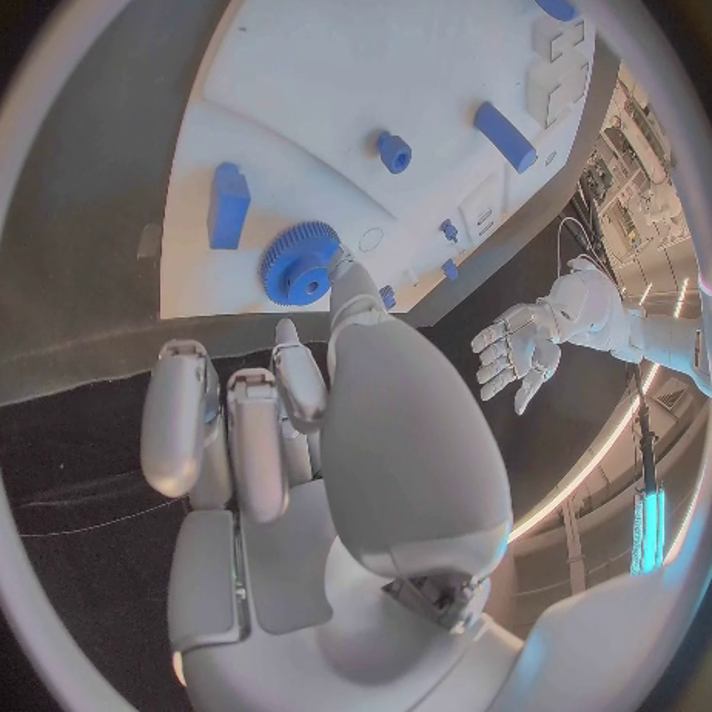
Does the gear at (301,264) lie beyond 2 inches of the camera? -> yes
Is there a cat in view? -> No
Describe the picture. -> A robot's wrist camera shows its grey hand near a white board holding blue parts, including a large gear, with another robot hand open on the right.
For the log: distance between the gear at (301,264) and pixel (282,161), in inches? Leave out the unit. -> 2.1
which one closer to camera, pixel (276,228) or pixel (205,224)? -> pixel (205,224)
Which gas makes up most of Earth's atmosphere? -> Nitrogen
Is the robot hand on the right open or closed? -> Open
